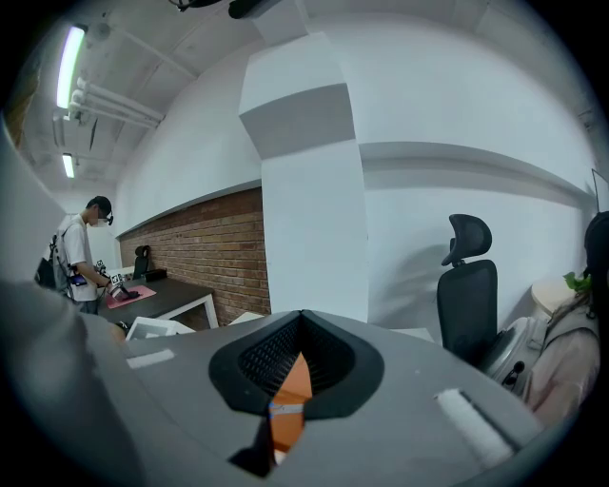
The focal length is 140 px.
[request] Of pixel (x=184, y=279) and pixel (x=340, y=155), which lies nearer to the camera?
[reply] pixel (x=340, y=155)
[request] What's the camera depth reading for pixel (x=328, y=151)? Answer in centimetres.
[reply] 48.8 cm
[request] pixel (x=182, y=236) or pixel (x=346, y=136) nearer to camera
[reply] pixel (x=346, y=136)
[request] Is pixel (x=253, y=116) out past 20 cm from the camera?
[reply] yes
[request] For this image, determine the depth of pixel (x=245, y=265). Answer in centimetres.
[reply] 89.2 cm
[request] For the log: distance between pixel (x=245, y=265) and pixel (x=340, y=155)? Answer in centimetres.
[reply] 81.2 cm
